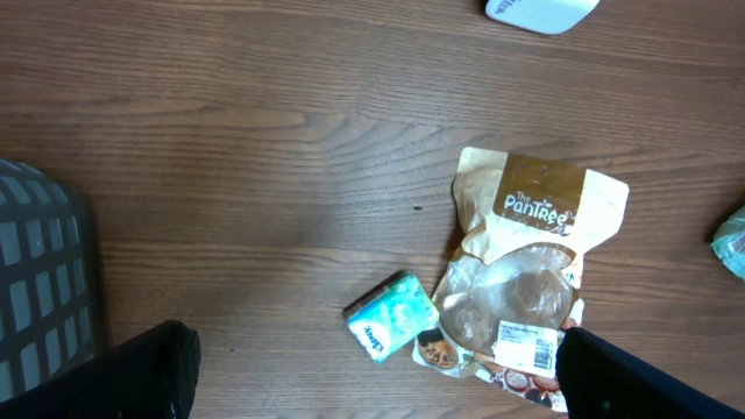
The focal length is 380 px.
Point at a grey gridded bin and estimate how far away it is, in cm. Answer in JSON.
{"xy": [50, 319], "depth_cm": 23.1}
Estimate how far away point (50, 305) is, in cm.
23.2
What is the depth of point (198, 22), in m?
0.325
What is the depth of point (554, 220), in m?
0.328
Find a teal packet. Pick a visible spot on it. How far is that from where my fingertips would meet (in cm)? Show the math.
Where the fingertips would meet: pixel (371, 344), depth ≈ 9.5 cm
Teal packet: pixel (394, 312), depth ≈ 34.2 cm
Ahead = object depth - fingertip depth = 34.2 - 9.5 = 24.7 cm
Right of the fingertips ≈ 1.8 cm
Down from the fingertips ≈ 5.8 cm
Straight-line distance = sqrt(ahead^2 + right^2 + down^2) = sqrt(24.7^2 + 1.8^2 + 5.8^2) = 25.4 cm
